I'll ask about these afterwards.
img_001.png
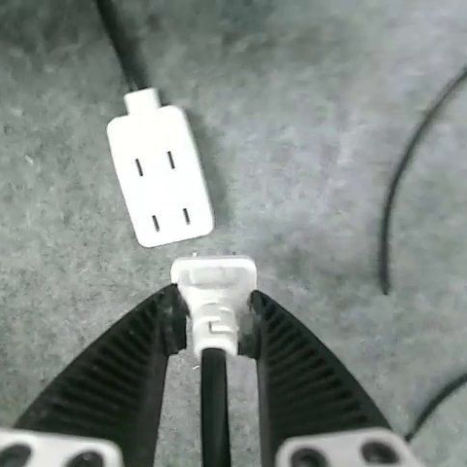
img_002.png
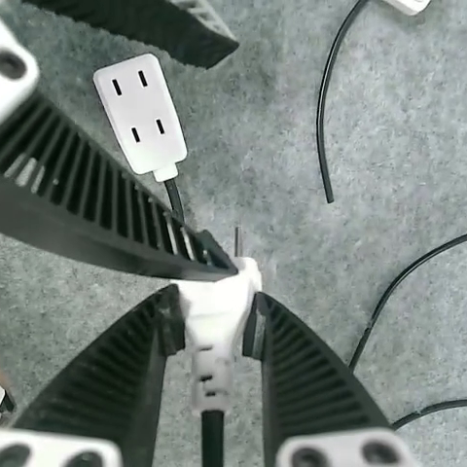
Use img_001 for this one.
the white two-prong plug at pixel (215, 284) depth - 0.131 meters
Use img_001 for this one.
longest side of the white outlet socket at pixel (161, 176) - 0.059 meters
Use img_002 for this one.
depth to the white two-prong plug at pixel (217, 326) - 0.117 meters
